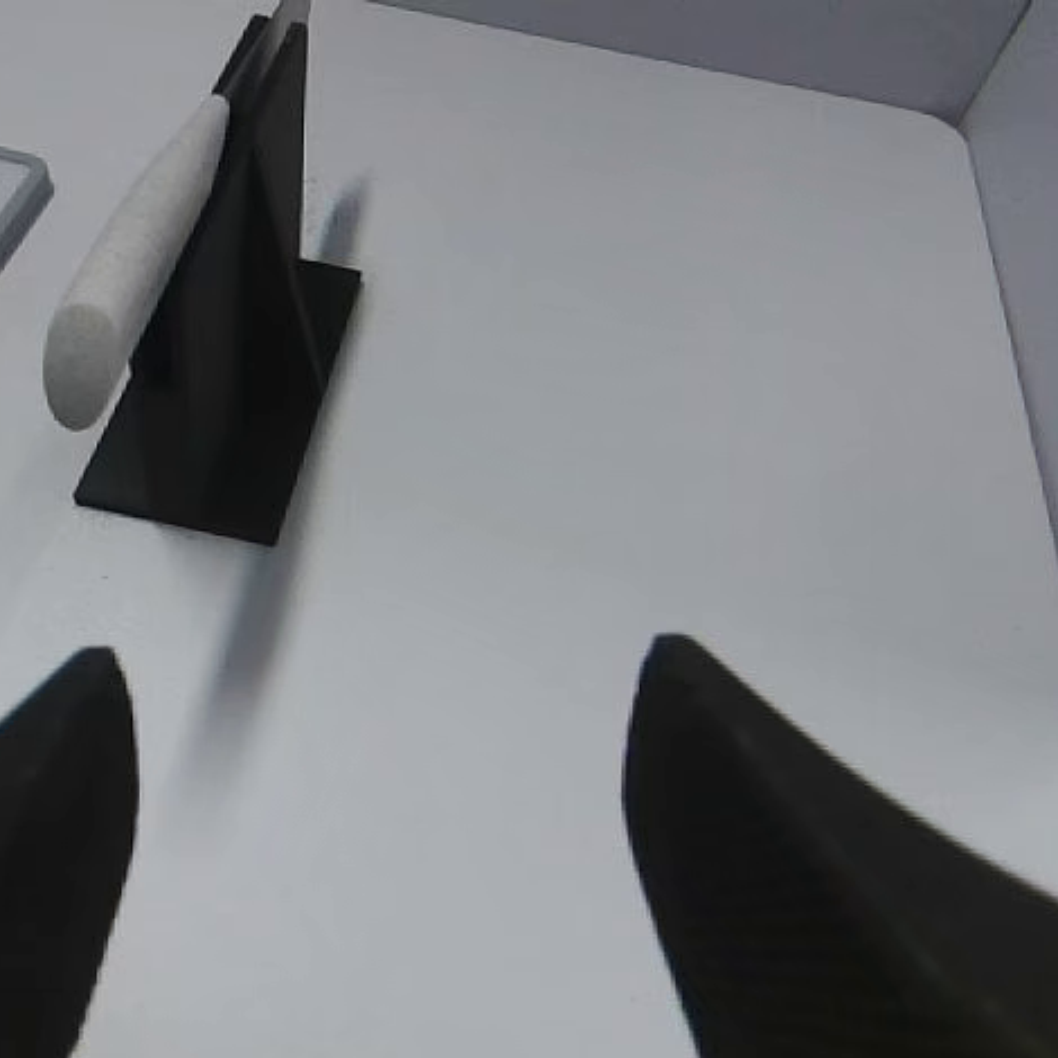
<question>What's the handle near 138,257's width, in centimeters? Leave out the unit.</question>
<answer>2.1</answer>
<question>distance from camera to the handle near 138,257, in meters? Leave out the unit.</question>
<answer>0.290</answer>
